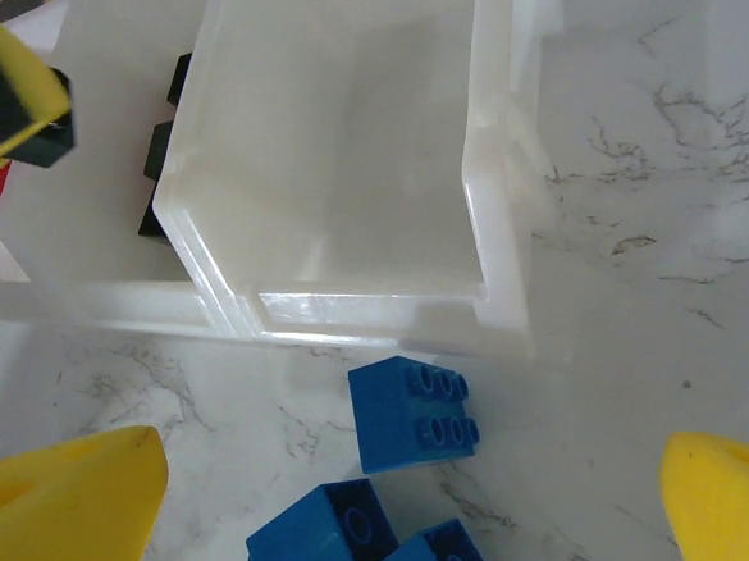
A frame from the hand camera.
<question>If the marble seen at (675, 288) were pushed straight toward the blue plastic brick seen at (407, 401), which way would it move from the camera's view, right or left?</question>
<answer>left</answer>
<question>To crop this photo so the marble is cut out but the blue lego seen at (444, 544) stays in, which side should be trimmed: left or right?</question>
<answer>right</answer>
